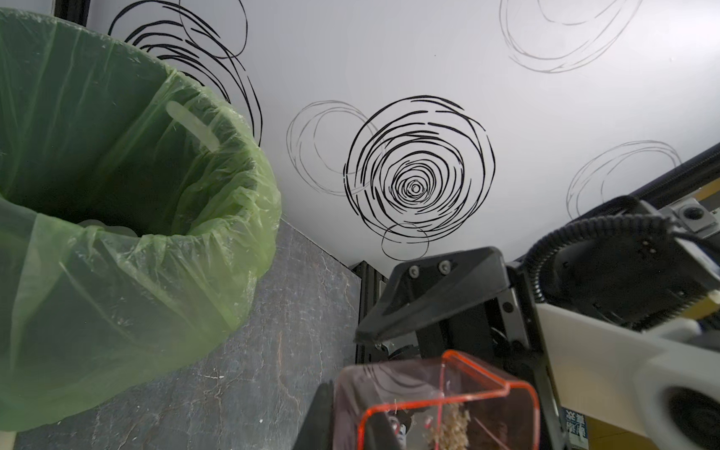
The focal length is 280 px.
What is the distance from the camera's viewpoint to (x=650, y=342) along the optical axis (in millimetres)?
116

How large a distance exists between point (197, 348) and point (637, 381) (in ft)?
0.818

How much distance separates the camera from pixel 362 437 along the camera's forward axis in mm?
67

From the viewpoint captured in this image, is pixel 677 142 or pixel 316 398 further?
pixel 677 142

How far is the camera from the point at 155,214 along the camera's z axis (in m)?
0.330

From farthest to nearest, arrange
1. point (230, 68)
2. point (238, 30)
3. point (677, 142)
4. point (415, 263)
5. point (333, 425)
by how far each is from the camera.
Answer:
point (677, 142) → point (230, 68) → point (238, 30) → point (415, 263) → point (333, 425)

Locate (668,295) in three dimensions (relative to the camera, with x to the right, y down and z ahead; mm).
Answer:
(174, 38, 168)

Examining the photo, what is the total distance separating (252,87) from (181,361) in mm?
485

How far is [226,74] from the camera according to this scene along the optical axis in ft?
1.725

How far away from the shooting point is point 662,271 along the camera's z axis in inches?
6.60

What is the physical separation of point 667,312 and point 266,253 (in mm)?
272

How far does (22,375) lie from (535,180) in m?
0.745

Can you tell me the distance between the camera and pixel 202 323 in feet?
0.623

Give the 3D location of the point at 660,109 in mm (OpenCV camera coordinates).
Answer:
(530, -190, 537)

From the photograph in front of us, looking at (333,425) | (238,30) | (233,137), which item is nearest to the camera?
(333,425)

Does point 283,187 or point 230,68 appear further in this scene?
point 283,187

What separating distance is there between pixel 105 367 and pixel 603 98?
2.457 feet

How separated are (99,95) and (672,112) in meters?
0.843

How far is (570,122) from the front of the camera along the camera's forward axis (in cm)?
55.3

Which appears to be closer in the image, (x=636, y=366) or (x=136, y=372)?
(x=636, y=366)

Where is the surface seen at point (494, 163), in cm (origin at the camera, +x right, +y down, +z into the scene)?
(27.5, -11.8, 60.1)

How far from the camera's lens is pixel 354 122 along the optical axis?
565 millimetres

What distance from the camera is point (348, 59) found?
0.507 metres
